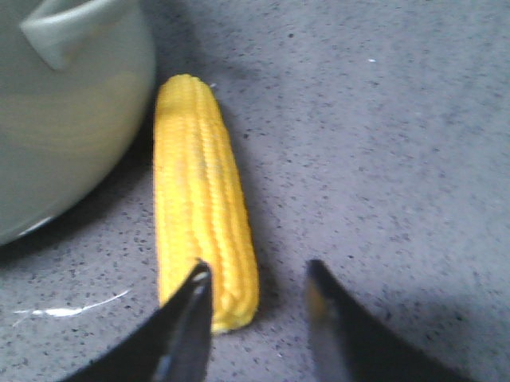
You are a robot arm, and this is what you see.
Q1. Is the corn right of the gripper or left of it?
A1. left

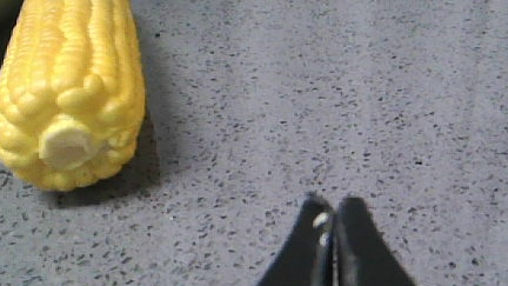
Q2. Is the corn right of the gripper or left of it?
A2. left

